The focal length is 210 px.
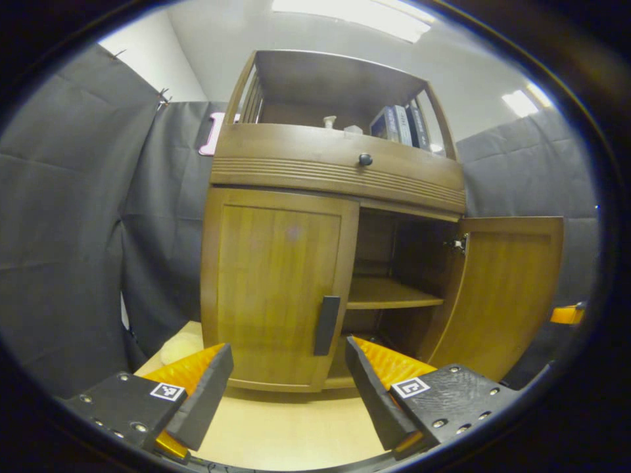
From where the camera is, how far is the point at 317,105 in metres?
0.767

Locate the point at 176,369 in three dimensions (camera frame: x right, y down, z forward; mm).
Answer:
(-77, 90, 78)

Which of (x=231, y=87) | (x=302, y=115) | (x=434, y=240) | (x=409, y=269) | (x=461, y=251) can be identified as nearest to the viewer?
(x=461, y=251)

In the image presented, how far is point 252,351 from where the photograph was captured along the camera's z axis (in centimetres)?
37.9

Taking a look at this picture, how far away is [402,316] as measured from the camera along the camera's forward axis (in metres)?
0.652

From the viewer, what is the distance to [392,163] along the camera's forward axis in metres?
0.411

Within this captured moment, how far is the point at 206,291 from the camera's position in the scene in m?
0.358

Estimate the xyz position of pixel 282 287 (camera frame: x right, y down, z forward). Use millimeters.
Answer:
(-61, 110, 383)

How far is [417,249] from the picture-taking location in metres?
0.639

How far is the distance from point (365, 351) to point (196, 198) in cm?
97.0

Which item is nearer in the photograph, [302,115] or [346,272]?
[346,272]

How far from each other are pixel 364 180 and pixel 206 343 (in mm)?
518

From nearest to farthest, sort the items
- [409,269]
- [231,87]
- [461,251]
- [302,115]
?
1. [461,251]
2. [409,269]
3. [302,115]
4. [231,87]

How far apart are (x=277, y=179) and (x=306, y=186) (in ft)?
0.189

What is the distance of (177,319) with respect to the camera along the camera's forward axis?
79.0 centimetres

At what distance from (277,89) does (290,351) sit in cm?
102.6

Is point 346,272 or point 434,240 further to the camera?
point 434,240

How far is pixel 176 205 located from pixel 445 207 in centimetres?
101.8

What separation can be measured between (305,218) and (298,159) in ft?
0.430

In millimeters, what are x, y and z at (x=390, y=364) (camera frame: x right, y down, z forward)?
(49, 86, 100)

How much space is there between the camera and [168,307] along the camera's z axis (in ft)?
2.533

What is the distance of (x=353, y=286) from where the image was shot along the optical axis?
1.884ft

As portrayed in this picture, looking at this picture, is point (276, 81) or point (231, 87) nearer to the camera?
point (276, 81)
